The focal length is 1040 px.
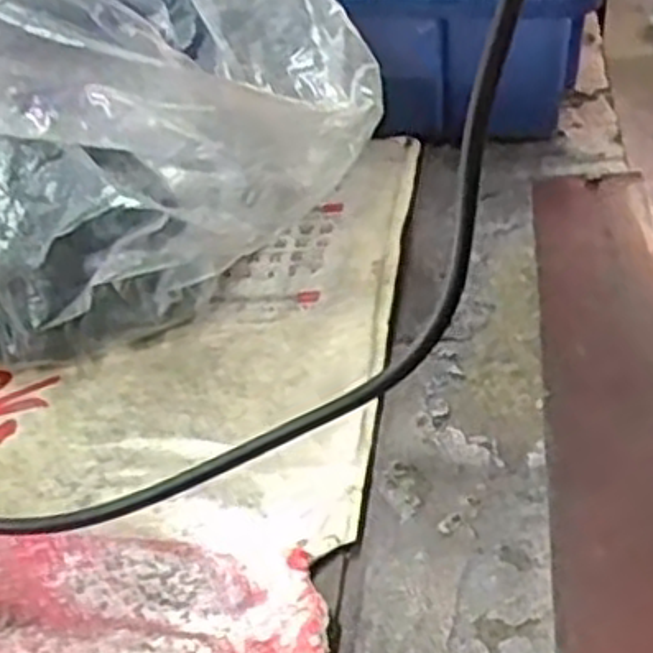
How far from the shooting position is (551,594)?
0.282m

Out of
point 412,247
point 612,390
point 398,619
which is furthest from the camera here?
point 412,247

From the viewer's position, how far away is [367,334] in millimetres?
379

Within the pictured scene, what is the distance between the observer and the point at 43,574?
299 millimetres

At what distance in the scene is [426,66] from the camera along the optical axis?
482 millimetres

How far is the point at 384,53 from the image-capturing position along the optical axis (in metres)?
0.467

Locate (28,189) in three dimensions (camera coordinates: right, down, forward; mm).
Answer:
(-108, -49, 378)

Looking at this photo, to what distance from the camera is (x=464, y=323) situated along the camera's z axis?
1.268 feet

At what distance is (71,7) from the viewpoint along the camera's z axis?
1.180 feet

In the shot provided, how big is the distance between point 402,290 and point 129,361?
0.107 meters

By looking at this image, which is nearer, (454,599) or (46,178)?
(454,599)

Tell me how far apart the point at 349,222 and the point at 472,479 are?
0.160 m

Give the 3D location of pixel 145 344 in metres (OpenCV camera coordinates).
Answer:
(-0.067, 0.007, 0.387)

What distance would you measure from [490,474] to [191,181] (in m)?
0.148

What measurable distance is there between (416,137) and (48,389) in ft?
0.730

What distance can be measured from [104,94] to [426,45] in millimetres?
171

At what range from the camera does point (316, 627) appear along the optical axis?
27.2 cm

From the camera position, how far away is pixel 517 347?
375mm

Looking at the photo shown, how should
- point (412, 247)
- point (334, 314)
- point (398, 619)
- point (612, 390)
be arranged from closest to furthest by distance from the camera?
point (398, 619)
point (612, 390)
point (334, 314)
point (412, 247)

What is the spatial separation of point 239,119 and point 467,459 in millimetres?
138

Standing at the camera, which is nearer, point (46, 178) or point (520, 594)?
point (520, 594)

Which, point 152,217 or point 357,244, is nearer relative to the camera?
point 152,217

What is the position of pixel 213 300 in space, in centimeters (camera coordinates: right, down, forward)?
(-4.4, -1.0, 40.9)
